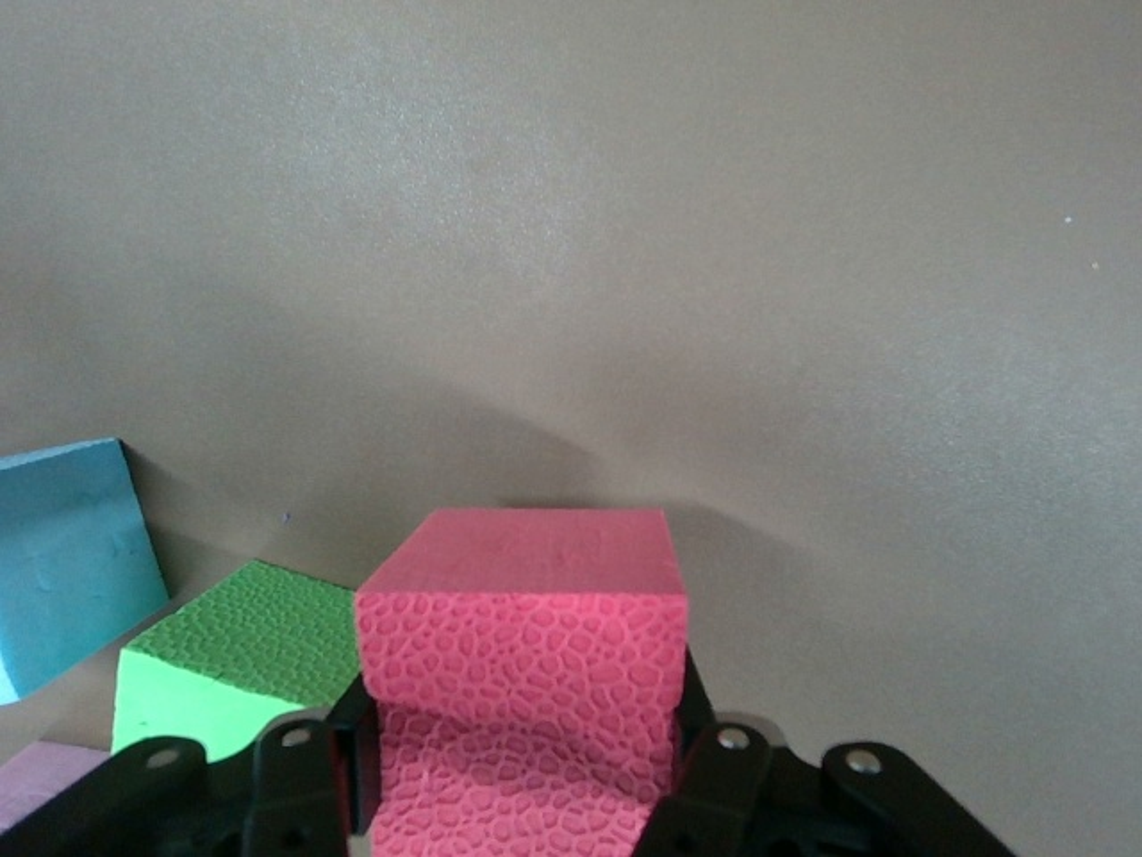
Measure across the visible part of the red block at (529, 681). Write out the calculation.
Actual span ≈ 5.9 cm
Endpoints: (365, 680), (680, 683)
Span in the image = √((680 − 365)² + (683 − 680)²) = 315 px
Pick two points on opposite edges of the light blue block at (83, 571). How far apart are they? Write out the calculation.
Actual span ≈ 6.4 cm
Endpoints: (83, 443), (83, 657)
Span in the image = 657 − 443 = 214 px
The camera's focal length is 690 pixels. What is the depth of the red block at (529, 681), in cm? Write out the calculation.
Distance = focal length × actual span ÷ span in the image = 690 × 5.9 ÷ 315 = 12.9 cm
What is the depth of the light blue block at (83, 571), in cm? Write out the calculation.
Distance = focal length × actual span ÷ span in the image = 690 × 6.4 ÷ 214 = 20.6 cm
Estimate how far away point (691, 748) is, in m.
0.118
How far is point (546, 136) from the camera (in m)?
0.191
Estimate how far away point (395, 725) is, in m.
0.130
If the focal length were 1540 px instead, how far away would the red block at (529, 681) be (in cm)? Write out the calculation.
Distance = focal length × actual span ÷ span in the image = 1540 × 5.9 ÷ 315 = 28.8 cm
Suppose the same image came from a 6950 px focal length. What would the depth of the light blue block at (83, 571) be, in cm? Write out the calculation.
Distance = focal length × actual span ÷ span in the image = 6950 × 6.4 ÷ 214 = 207.9 cm
